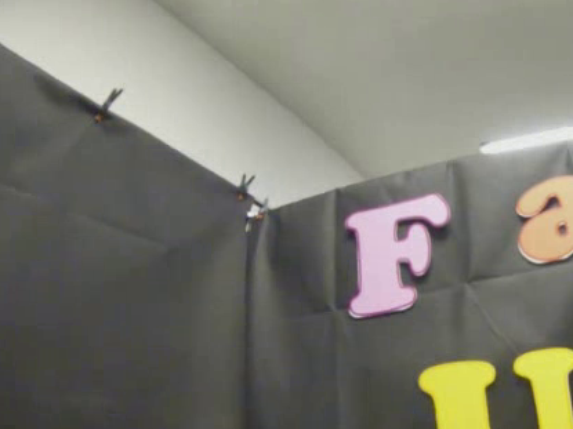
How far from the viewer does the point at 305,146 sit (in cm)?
312.4

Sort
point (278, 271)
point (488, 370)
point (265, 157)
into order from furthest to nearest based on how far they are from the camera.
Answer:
point (265, 157) → point (278, 271) → point (488, 370)

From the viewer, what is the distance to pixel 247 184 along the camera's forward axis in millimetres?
1639

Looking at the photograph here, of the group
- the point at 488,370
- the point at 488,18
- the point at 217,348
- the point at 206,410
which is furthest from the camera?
the point at 488,18

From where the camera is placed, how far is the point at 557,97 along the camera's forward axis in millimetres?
2460

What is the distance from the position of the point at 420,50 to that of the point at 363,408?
7.699 feet

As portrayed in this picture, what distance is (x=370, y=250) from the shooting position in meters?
1.185

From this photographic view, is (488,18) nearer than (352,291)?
No

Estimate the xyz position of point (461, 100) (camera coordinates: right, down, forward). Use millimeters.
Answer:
(1067, -909, 2725)

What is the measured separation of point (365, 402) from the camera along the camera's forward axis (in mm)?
943

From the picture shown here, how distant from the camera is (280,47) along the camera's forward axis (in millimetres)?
2686

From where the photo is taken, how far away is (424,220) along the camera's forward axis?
1.132 meters

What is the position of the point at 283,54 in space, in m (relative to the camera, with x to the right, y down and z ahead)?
(-0.134, -1.158, 2.723)

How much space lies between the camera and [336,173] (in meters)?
3.316

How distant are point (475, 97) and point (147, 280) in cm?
242.4

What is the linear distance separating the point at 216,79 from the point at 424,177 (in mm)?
1878

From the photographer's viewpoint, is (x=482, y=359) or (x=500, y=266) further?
(x=500, y=266)

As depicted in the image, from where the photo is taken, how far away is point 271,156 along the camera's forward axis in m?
2.776

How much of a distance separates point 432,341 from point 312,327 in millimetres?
359

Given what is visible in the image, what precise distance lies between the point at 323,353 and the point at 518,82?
2.360 meters

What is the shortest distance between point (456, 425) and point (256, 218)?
1.044 metres

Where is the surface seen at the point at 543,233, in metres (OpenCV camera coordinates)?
(0.586, 0.034, 0.894)

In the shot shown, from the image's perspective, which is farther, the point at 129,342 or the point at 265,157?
the point at 265,157
